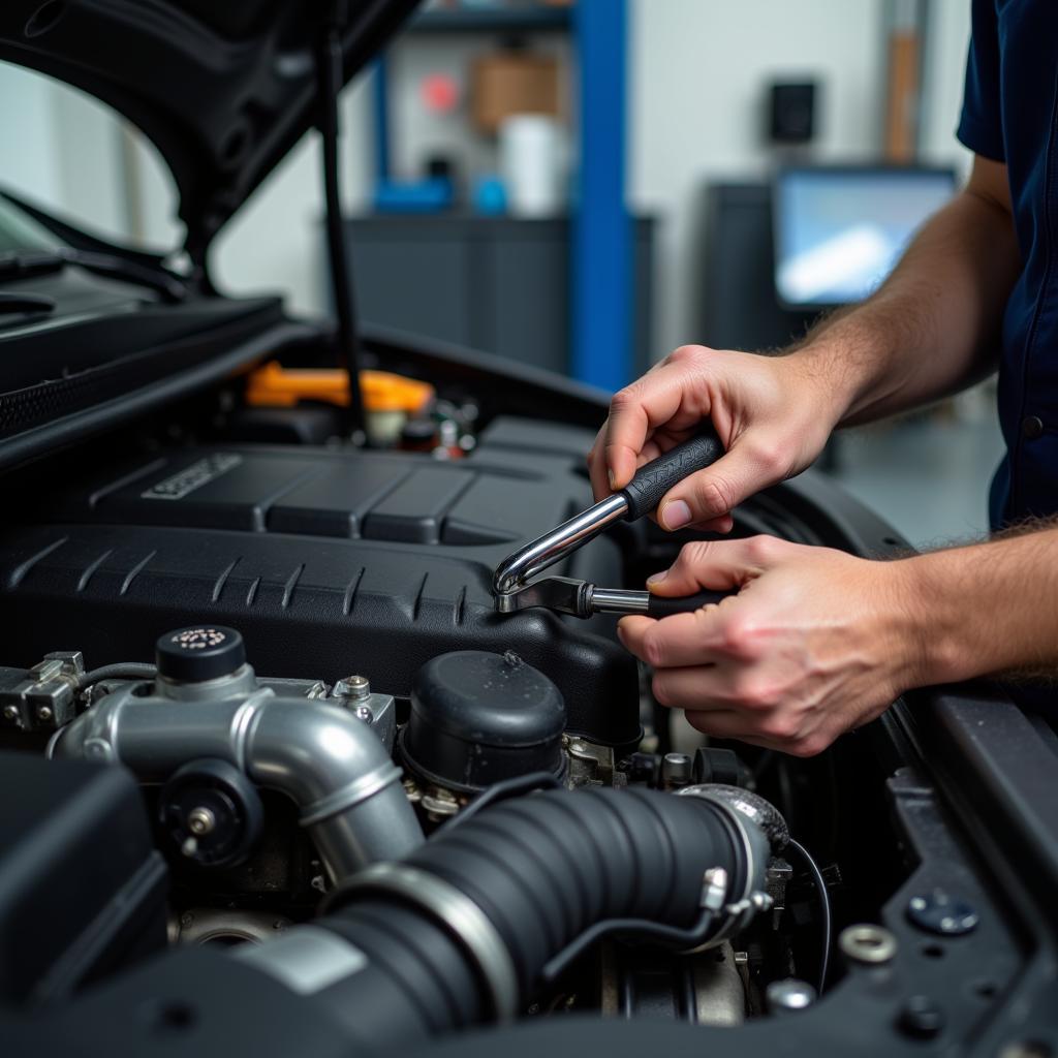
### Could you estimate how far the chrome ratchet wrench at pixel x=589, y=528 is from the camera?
1.17 m

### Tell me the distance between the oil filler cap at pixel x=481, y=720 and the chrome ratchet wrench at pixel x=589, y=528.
0.21 m

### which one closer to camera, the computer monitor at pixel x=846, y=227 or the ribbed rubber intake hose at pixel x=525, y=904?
the ribbed rubber intake hose

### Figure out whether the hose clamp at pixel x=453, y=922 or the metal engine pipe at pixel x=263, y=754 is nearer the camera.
the hose clamp

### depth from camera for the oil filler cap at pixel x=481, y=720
1.01 m

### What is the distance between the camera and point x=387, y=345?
1.92 m

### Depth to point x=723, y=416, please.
1.28 m

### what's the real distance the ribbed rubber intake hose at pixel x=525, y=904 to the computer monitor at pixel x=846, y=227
3.56 m

